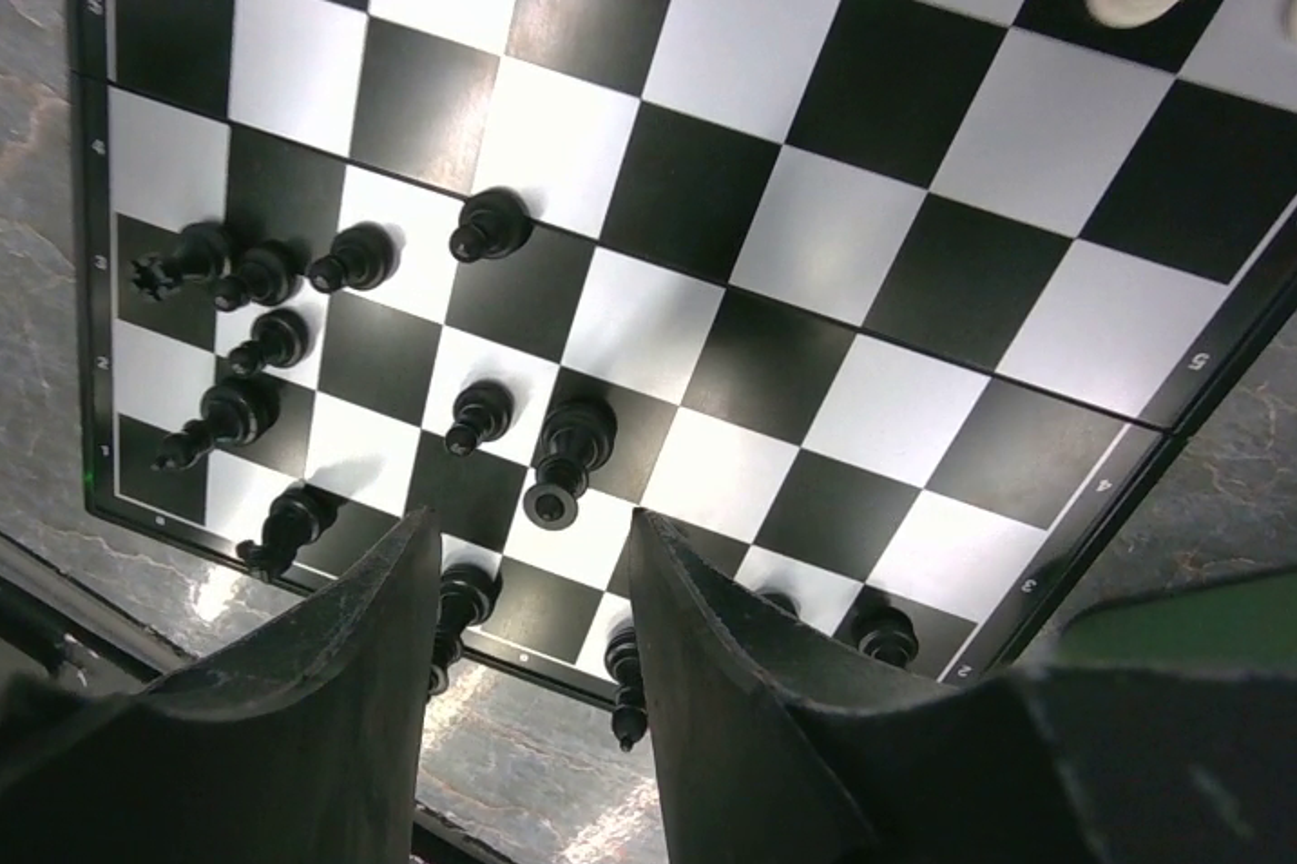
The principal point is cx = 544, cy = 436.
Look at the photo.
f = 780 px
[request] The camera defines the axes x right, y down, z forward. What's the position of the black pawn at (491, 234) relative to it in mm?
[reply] (-12, -45, 176)
